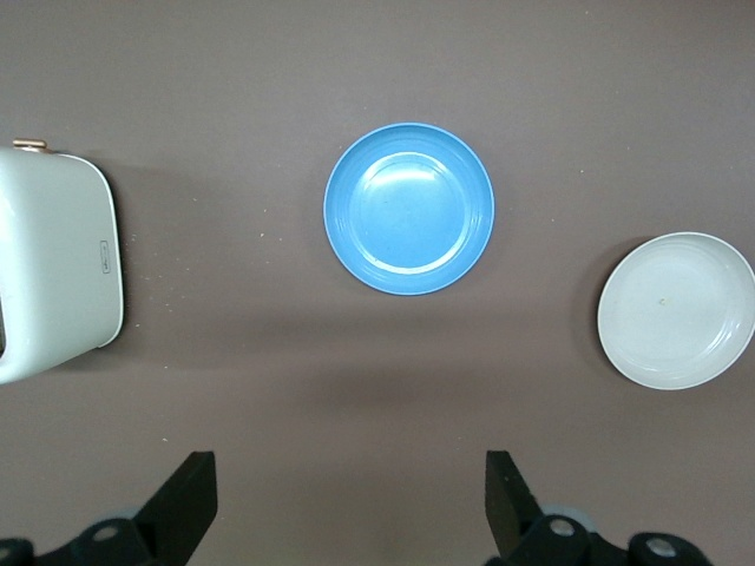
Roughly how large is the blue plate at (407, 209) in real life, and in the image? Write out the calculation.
Actual span ≈ 19.7 cm
Edge pixels: (408, 124), (408, 294)
Apparent span = 294 − 124 = 170 px
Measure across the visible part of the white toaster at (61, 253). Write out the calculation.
Actual span ≈ 22.1 cm
Edge pixels: (61, 155), (61, 362)
Apparent span = 362 − 155 = 207 px
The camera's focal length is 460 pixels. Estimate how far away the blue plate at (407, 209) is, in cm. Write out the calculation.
Distance from the camera = focal length × actual span ÷ apparent span = 460 × 19.7 ÷ 170 = 53.3 cm
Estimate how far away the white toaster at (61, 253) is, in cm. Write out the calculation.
Distance from the camera = focal length × actual span ÷ apparent span = 460 × 22.1 ÷ 207 = 49.1 cm
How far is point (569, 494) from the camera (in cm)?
61.5
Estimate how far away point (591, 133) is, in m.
0.54
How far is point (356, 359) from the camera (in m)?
0.58
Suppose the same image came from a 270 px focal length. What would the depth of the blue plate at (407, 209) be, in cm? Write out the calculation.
Distance from the camera = focal length × actual span ÷ apparent span = 270 × 19.7 ÷ 170 = 31.3 cm
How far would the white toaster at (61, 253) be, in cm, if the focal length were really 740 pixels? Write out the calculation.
Distance from the camera = focal length × actual span ÷ apparent span = 740 × 22.1 ÷ 207 = 79.0 cm
